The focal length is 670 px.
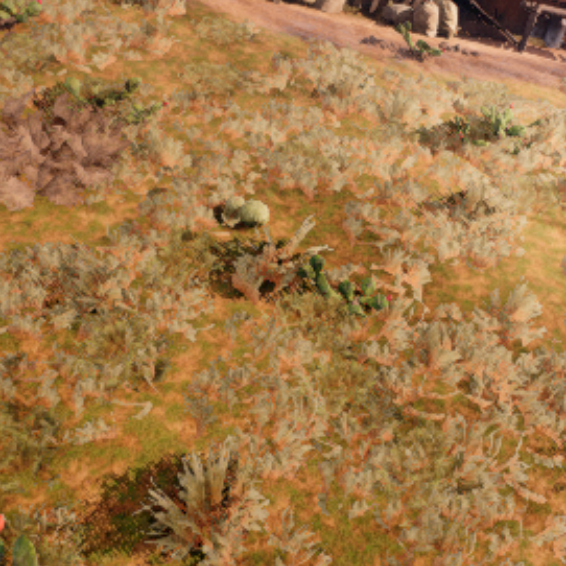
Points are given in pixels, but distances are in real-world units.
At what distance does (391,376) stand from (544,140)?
157 inches

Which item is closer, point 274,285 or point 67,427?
point 67,427

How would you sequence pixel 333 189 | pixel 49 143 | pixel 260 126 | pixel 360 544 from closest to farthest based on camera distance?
pixel 360 544 → pixel 49 143 → pixel 333 189 → pixel 260 126

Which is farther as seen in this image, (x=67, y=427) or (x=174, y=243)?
(x=174, y=243)

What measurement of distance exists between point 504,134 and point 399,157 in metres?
1.27

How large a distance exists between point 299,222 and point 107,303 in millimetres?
1814

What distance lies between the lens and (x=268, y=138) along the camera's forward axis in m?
6.35

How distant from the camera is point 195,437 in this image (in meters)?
3.86

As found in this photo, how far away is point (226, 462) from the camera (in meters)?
3.41

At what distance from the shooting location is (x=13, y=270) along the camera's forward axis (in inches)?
180

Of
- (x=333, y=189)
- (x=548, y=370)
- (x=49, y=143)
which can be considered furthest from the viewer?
(x=333, y=189)

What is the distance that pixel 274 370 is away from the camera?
13.6ft

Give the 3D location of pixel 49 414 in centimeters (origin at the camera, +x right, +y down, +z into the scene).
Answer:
(-128, 71, 378)

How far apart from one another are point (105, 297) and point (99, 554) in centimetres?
172

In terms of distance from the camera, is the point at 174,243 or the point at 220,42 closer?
the point at 174,243

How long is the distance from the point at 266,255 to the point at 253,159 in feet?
5.00

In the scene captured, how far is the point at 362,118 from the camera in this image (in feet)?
23.0

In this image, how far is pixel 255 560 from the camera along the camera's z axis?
11.0ft

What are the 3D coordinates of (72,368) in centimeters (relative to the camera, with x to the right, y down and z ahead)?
(-123, 50, 403)

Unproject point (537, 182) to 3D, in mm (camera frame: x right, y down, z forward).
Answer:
(2453, -971, 6265)

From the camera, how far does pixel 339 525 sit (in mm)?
3549

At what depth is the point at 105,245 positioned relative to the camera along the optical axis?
16.4ft

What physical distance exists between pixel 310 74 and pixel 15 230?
390 centimetres
